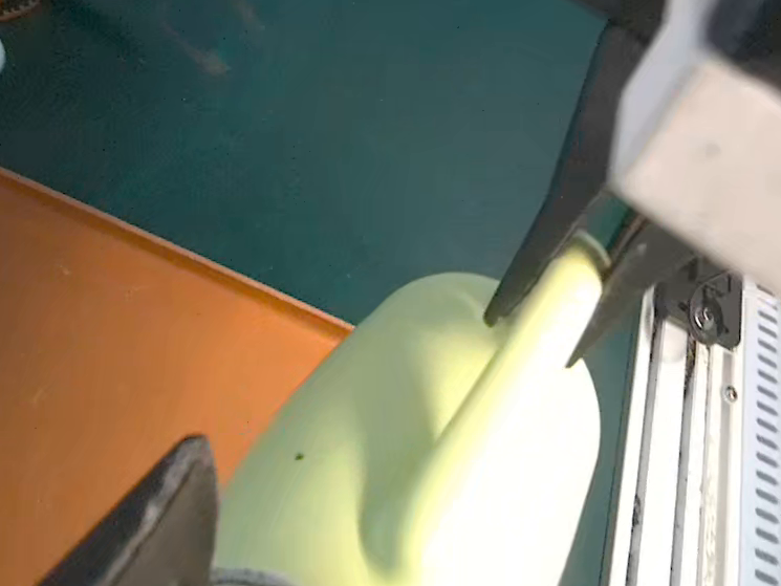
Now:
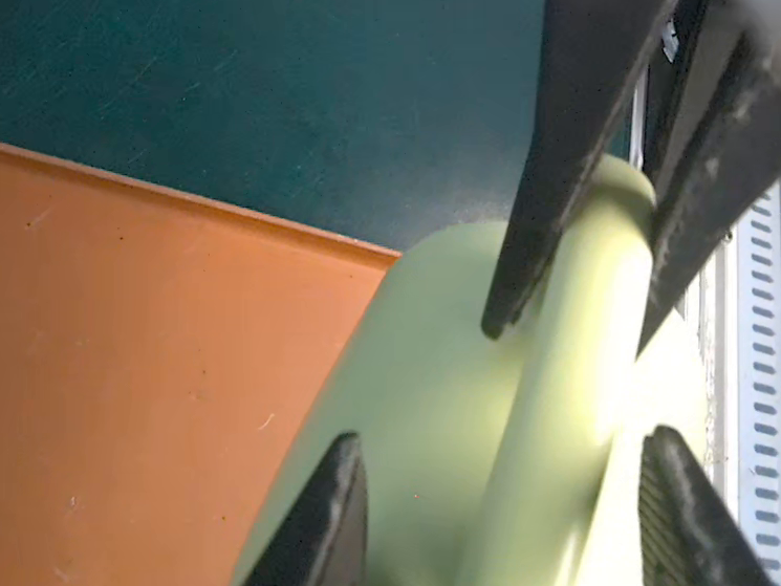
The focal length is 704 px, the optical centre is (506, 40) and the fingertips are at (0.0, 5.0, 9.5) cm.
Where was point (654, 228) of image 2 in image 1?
[604, 278]
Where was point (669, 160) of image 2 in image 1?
[621, 243]
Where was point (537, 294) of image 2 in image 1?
[524, 301]
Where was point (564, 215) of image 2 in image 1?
[551, 254]
